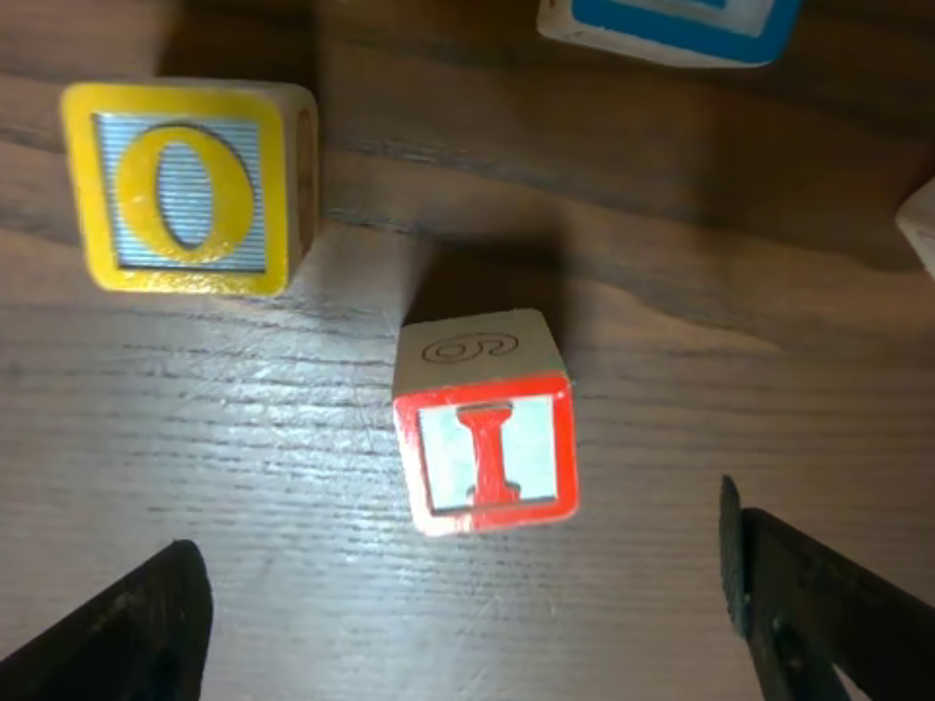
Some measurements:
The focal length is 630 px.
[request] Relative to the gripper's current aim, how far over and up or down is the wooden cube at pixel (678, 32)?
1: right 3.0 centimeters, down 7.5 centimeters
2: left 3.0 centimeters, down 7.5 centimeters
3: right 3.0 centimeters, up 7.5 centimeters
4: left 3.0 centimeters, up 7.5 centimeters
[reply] 3
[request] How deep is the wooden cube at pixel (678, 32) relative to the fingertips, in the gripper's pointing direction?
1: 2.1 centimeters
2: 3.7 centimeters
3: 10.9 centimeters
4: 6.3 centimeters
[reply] 1
